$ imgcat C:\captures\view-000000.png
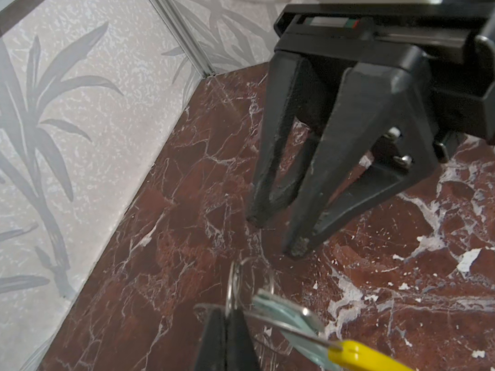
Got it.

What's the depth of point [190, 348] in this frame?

394 mm from the camera.

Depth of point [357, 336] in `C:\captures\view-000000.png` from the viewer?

Approximately 319 mm.

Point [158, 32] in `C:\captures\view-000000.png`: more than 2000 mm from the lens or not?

no

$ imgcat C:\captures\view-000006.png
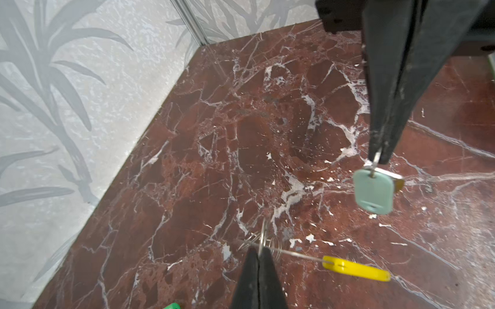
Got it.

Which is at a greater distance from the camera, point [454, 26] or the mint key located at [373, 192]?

The mint key located at [373, 192] is the farther one.

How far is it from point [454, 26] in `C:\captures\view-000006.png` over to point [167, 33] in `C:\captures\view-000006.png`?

Somewhere around 752 mm.

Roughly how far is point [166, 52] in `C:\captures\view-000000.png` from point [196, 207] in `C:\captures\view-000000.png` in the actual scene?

I'd say 438 mm.

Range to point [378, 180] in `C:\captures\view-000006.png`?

The depth is 112 mm.

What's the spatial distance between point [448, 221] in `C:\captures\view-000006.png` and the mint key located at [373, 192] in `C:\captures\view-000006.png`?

The distance is about 179 mm.

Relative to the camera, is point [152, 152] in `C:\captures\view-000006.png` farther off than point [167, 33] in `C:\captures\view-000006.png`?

no

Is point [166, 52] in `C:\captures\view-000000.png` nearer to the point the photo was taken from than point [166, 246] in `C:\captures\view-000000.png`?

no

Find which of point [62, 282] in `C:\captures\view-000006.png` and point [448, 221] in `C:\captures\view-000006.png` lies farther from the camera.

My answer is point [62, 282] in `C:\captures\view-000006.png`.

